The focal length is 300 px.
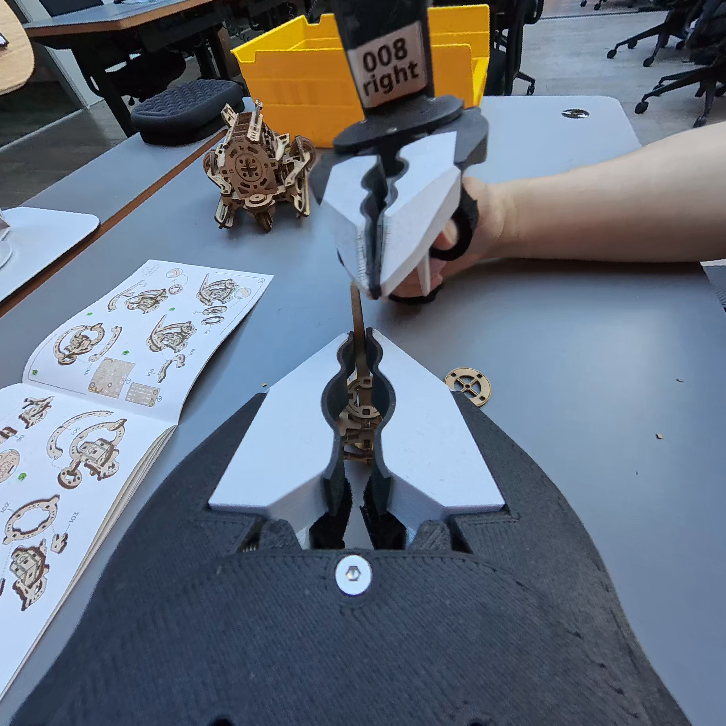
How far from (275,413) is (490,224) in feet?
0.690

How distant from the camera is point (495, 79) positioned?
1.487m

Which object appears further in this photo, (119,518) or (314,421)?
(119,518)

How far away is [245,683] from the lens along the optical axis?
0.040 m

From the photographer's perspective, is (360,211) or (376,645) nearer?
(376,645)

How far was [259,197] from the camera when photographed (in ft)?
0.985

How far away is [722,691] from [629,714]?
6.19 inches

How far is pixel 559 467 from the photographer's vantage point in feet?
0.554

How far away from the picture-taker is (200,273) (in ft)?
0.953

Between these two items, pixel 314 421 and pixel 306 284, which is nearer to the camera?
pixel 314 421

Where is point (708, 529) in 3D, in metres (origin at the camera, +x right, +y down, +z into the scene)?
(0.167, 0.080, 0.147)

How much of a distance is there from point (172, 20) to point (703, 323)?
9.109 feet

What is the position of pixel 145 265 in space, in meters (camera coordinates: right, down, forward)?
(-0.218, -0.098, 0.304)

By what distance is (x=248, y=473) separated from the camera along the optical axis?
71 millimetres

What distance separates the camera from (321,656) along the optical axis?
0.137 feet

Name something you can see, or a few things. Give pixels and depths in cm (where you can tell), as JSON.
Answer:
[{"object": "finished wooden model", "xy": [255, 177], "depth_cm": 29.4}, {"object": "yellow bin", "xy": [306, 78], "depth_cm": 36.4}, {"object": "grey table", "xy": [570, 393], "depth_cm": 19.3}, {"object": "loose round wooden wheel", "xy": [467, 387]}, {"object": "open instruction booklet", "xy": [137, 345], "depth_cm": 23.0}, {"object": "small wooden sub-assembly", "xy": [359, 408], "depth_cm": 14.5}]

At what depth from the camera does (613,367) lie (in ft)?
0.661

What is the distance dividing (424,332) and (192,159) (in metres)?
0.458
